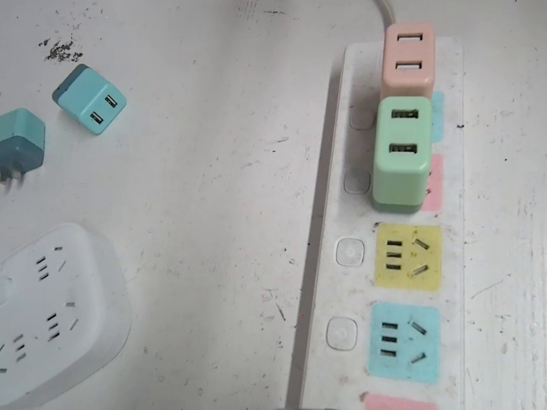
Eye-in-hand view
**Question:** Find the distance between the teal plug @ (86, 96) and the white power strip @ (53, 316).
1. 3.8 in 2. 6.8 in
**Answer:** 2. 6.8 in

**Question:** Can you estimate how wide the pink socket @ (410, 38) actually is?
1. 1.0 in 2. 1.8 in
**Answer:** 1. 1.0 in

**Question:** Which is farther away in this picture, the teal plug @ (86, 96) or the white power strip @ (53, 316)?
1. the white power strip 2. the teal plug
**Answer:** 2. the teal plug

